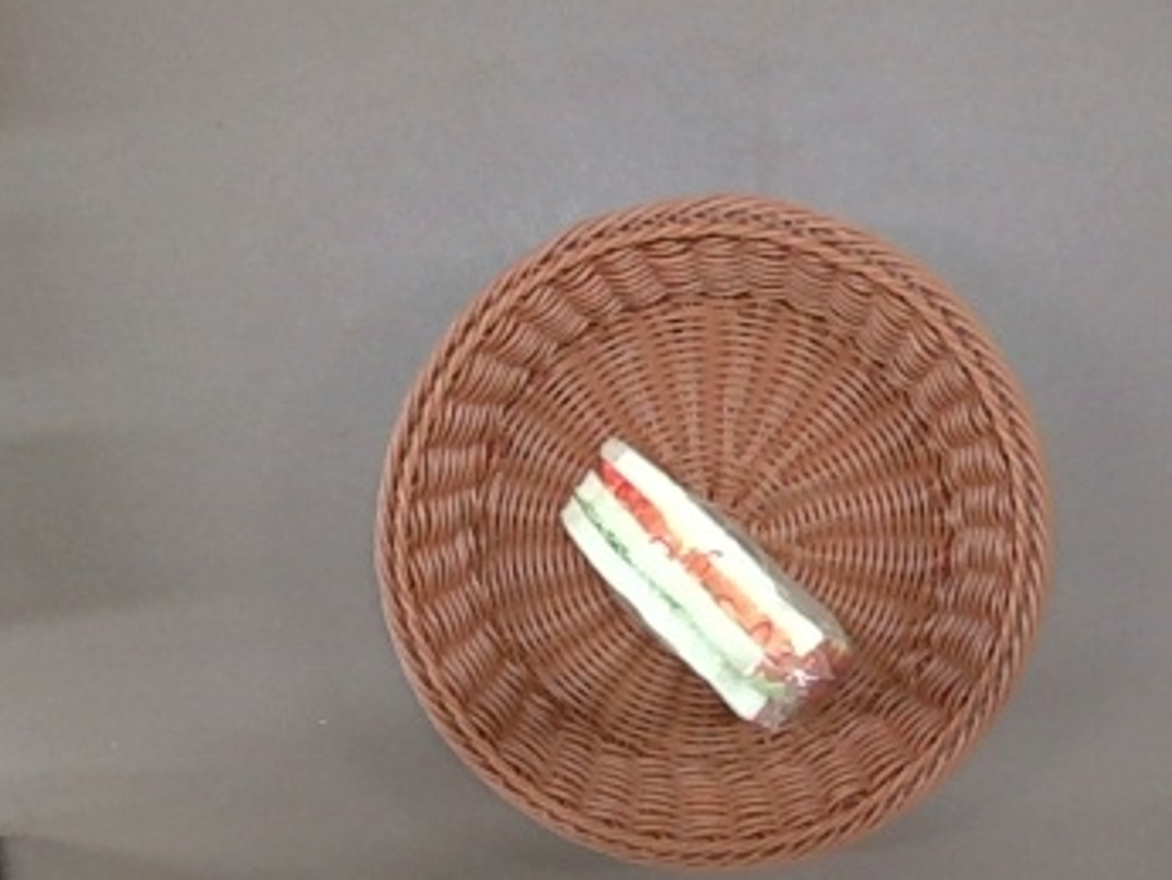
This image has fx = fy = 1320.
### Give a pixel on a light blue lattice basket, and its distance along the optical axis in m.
light blue lattice basket not visible

